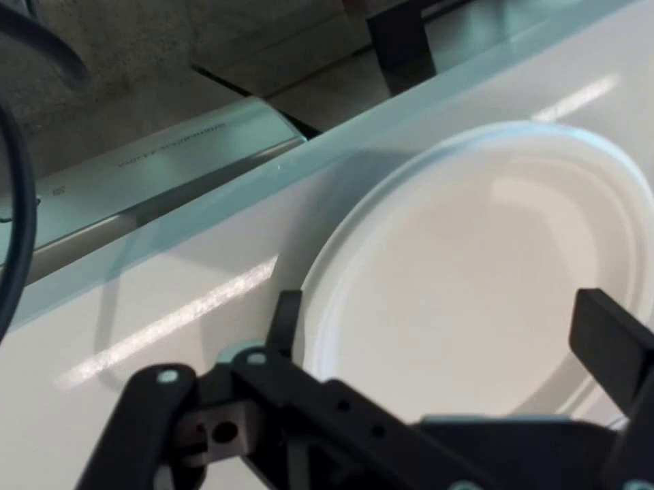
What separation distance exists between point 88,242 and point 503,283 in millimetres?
213

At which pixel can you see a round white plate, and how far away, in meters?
(452, 258), 0.253 meters

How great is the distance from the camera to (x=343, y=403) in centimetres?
9.2

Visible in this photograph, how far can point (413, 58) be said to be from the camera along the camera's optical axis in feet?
1.060

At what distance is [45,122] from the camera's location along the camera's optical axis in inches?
36.65

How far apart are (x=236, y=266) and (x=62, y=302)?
0.069 metres

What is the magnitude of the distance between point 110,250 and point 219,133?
0.318ft

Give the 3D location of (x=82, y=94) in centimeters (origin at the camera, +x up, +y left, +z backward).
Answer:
(27.5, 44.3, -93.0)

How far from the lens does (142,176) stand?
0.261 meters

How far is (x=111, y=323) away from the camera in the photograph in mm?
209

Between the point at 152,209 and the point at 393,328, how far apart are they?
0.436ft

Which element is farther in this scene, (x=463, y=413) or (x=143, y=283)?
(x=463, y=413)

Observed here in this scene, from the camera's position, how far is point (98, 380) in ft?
0.710

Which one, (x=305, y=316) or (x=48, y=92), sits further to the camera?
(x=48, y=92)

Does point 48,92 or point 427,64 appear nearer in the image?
point 427,64

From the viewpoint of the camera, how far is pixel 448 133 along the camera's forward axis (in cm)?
22.8

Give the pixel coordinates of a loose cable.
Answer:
(20, 224)

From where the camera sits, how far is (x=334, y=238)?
22.1 centimetres

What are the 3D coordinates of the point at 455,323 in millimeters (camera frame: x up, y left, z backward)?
(-43, -70, -271)
